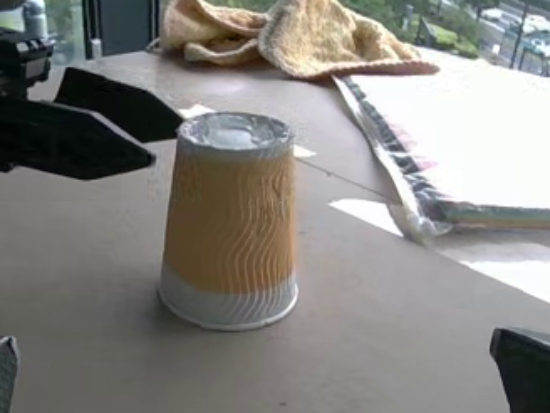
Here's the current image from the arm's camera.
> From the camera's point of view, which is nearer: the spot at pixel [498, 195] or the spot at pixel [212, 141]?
The spot at pixel [212, 141] is closer to the camera.
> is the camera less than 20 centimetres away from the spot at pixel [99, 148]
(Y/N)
N
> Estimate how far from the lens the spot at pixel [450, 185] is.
46.3 centimetres from the camera.
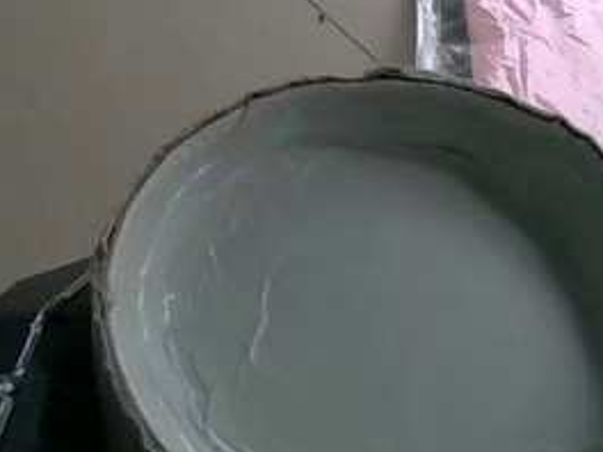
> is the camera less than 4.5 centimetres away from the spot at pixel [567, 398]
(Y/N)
N
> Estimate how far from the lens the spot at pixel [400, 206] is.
8.5 centimetres from the camera.
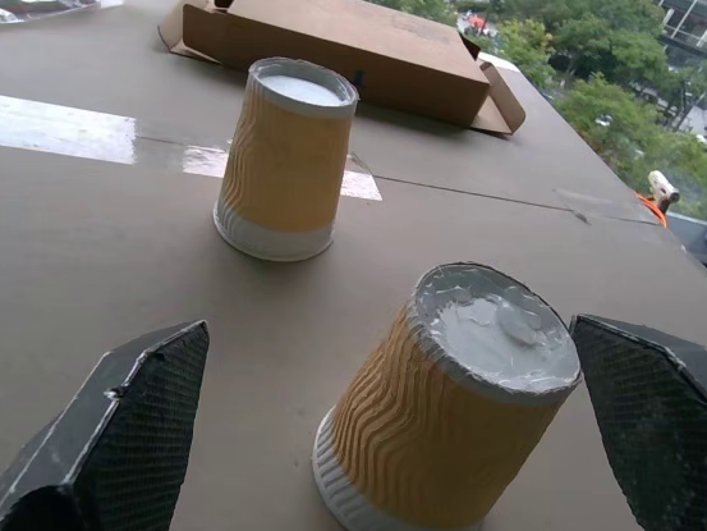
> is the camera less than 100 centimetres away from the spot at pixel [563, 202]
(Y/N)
Y
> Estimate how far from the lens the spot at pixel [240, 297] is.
23.6 centimetres from the camera.
